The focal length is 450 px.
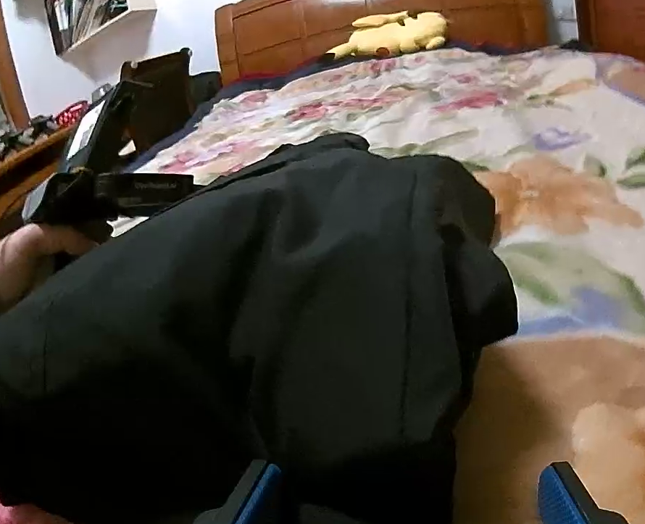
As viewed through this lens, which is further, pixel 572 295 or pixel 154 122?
pixel 154 122

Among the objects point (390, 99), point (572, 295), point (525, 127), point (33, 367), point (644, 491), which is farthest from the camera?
point (390, 99)

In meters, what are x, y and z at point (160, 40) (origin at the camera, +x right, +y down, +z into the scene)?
(-0.889, -1.185, 2.052)

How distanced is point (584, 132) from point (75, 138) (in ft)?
1.521

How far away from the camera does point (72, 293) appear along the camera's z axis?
0.401ft

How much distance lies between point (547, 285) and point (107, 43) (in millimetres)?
2662

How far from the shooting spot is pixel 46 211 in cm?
26.3

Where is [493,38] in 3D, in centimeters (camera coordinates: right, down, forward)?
(63.2, -95.3, 159.0)

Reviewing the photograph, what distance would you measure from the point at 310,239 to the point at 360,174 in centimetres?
3.0

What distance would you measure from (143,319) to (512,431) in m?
0.114

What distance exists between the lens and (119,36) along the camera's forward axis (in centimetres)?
207.0

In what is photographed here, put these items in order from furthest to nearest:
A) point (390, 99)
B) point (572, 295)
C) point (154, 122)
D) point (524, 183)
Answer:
point (154, 122)
point (390, 99)
point (524, 183)
point (572, 295)

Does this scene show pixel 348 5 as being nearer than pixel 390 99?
No

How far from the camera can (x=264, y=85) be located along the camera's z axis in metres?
1.734

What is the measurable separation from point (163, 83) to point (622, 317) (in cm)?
172.7

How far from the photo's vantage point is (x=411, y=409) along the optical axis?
0.291ft

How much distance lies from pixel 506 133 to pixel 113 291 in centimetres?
41.0

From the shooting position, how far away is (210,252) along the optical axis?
11.9 cm

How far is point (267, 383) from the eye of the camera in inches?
4.25

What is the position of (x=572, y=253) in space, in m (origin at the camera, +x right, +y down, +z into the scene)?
(0.118, -0.008, 0.191)

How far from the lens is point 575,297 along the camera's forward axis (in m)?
0.161

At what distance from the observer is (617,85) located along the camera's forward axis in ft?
1.632

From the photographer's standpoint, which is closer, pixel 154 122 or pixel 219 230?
pixel 219 230
